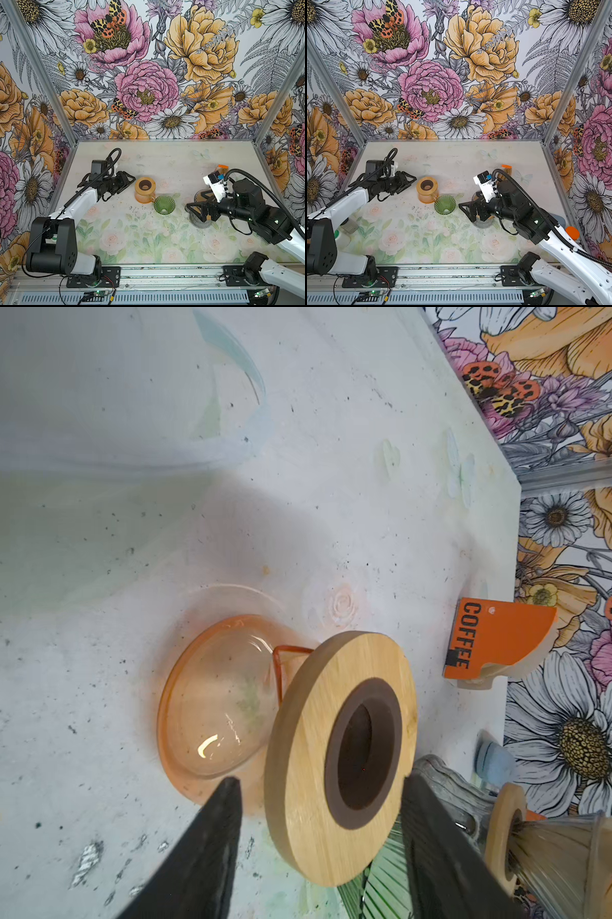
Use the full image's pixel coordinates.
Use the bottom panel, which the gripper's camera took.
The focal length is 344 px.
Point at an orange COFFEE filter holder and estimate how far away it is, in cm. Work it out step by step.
Location: (496, 637)
Endpoints: (497, 676), (505, 601)
Size in pixels = √((505 − 497)² + (676 − 601)²) = 75 px
True size ≈ 9.4 cm
Distance from the camera = focal length × true size ÷ size in pixels = 344 × 9.4 ÷ 75 = 43.1 cm
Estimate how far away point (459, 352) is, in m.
0.487
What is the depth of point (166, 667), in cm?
18.7
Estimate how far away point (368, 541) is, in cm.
32.4
